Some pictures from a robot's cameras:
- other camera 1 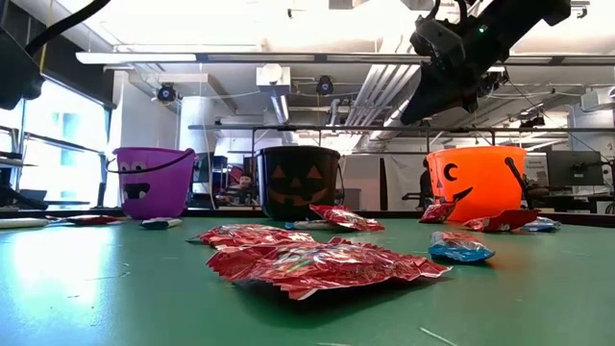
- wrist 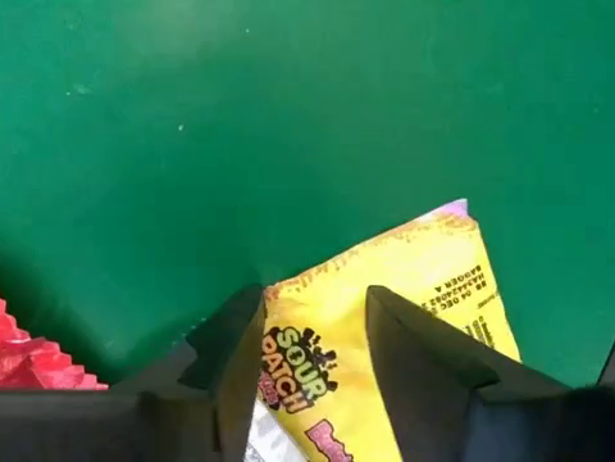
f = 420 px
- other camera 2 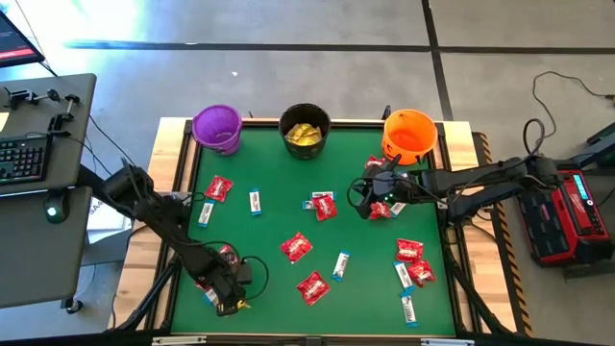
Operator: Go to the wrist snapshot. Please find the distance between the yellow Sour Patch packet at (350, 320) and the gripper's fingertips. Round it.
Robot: 0.01 metres
